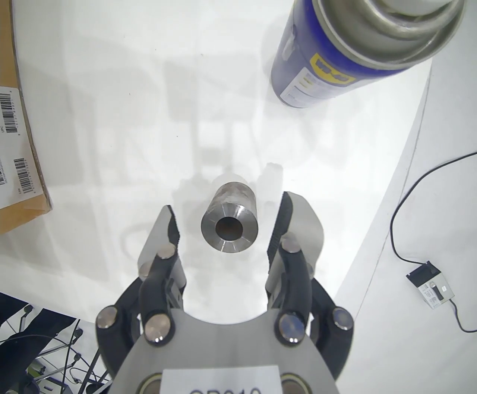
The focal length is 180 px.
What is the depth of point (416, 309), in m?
0.895
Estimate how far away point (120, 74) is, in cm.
13.1
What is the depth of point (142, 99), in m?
0.137
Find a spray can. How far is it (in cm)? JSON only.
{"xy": [335, 47], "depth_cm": 4.4}
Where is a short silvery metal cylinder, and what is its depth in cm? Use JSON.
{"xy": [229, 226], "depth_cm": 12.5}
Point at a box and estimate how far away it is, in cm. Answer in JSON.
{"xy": [35, 204], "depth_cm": 16.8}
